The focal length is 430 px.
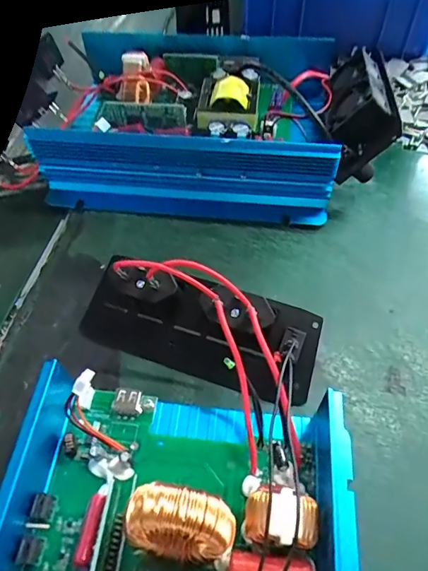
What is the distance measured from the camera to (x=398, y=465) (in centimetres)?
22.8

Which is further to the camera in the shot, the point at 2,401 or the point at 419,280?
the point at 419,280

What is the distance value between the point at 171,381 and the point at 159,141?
0.520ft

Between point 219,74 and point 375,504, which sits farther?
point 219,74

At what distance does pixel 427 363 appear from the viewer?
0.258 meters

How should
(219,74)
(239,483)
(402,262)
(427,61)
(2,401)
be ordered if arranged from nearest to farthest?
(239,483) → (2,401) → (402,262) → (219,74) → (427,61)

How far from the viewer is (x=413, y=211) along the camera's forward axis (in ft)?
1.047

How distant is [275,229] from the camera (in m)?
0.314

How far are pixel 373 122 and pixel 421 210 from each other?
7.7cm

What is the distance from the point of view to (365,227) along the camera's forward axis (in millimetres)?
314

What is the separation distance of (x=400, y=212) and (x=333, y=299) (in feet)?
0.319

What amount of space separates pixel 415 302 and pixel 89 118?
0.938ft

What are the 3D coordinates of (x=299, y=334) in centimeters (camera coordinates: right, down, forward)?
(4.8, 2.8, 24.1)

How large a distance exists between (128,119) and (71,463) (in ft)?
0.767

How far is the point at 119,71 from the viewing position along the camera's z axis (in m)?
0.347

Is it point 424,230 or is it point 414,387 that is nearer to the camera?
point 414,387

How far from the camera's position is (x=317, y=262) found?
0.960ft

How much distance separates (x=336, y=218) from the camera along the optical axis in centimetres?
31.6

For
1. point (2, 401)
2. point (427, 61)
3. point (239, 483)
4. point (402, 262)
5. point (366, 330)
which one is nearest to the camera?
point (239, 483)

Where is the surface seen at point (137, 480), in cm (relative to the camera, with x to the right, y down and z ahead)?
(-3.7, 9.3, 20.6)

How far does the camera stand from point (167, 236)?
30.9cm

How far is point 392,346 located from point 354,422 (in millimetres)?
55

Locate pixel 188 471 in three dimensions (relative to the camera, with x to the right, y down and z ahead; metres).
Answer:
(-0.012, 0.090, 0.209)
